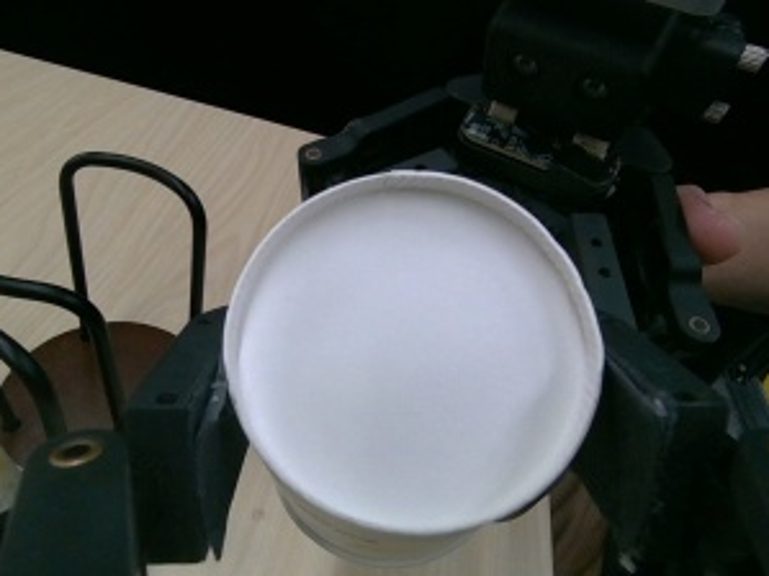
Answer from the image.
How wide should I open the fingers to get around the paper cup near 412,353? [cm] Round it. ~5 cm
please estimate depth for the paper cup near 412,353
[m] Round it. ~0.08 m
